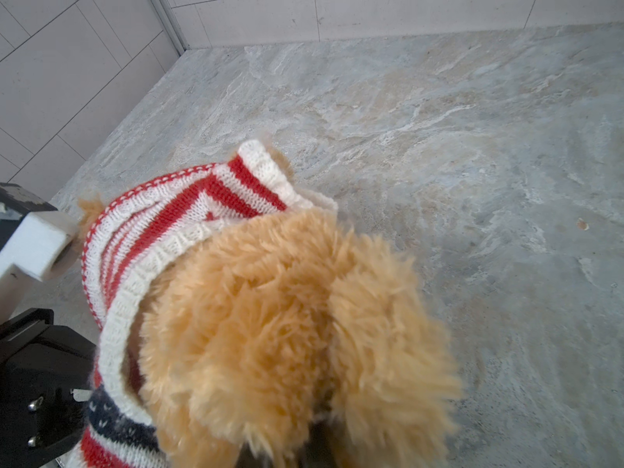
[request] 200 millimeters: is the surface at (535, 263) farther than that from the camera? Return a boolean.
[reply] True
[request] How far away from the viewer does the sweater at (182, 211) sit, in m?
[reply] 0.100
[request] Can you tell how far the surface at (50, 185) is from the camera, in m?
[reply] 0.511
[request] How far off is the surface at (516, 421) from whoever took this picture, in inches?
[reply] 7.9
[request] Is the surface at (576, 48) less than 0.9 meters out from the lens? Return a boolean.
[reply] True
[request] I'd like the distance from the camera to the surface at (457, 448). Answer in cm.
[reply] 19.7
